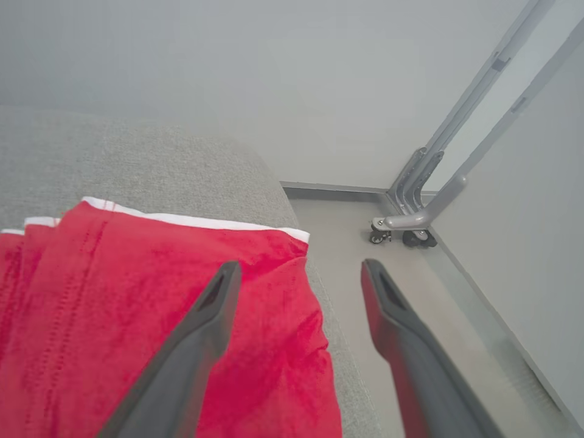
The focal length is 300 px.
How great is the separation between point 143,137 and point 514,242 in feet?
2.411

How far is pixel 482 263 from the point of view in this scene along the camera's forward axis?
27.99 inches

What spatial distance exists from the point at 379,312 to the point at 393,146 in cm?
80.8

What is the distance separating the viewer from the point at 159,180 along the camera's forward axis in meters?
0.247

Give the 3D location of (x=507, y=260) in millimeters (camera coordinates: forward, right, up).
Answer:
(660, 486, -92)

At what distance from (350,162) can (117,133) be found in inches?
24.80

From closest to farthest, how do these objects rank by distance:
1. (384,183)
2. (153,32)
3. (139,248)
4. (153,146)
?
(139,248)
(153,146)
(153,32)
(384,183)

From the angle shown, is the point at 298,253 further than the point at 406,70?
No

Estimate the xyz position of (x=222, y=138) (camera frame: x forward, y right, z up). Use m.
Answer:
(0.344, -0.078, 0.089)

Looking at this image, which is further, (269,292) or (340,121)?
(340,121)

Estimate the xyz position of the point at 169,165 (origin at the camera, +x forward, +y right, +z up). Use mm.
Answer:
(266, -107, 46)

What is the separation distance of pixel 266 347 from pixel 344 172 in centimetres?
73.6

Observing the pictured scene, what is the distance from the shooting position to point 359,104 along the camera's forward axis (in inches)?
27.28

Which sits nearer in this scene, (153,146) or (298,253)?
(298,253)

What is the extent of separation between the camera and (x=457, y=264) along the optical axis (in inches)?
30.63

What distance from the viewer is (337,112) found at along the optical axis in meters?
0.691

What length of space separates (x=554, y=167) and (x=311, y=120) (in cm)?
50.3

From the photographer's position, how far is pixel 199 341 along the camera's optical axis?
0.235 feet

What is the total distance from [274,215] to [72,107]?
1.569 feet

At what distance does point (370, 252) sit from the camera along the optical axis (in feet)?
2.712

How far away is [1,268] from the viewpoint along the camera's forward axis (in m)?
0.115

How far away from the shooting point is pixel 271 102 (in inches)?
24.75

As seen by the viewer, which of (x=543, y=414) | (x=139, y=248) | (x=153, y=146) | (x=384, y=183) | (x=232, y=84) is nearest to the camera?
(x=139, y=248)
